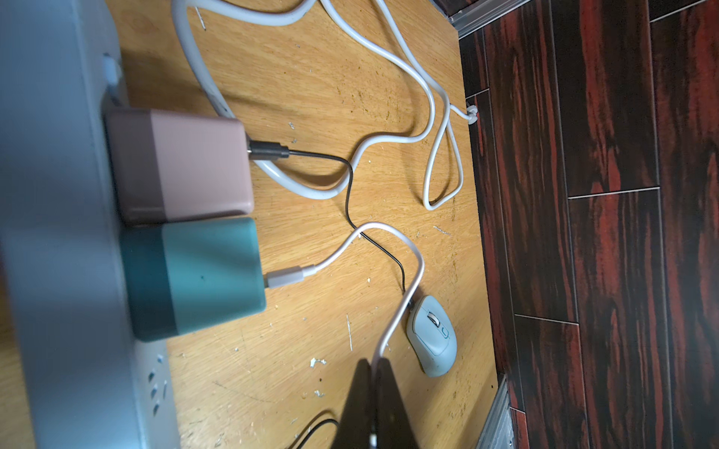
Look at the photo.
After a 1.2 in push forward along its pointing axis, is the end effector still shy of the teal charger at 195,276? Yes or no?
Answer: no
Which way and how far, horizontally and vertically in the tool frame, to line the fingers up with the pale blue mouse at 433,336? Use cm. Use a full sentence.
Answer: In the gripper's frame, pointing the fingers straight at the pale blue mouse at 433,336 calls for a shift of 7.4 cm right and 14.9 cm down.
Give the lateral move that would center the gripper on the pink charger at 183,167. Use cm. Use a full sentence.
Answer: The left/right displacement of the pink charger at 183,167 relative to the tool tip is 7.2 cm left.
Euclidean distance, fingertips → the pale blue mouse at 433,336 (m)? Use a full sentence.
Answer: From the end effector fingertips to the pale blue mouse at 433,336 it is 0.220 m.
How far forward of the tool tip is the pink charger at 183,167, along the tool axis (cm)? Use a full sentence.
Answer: The approach depth from the fingertips to the pink charger at 183,167 is about 3.5 cm.
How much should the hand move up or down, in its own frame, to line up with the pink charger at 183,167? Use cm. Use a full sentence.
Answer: For the arm to point straight at the pink charger at 183,167, its up/down shift in the gripper's own frame is 6.3 cm up.
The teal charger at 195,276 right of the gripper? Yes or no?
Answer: no
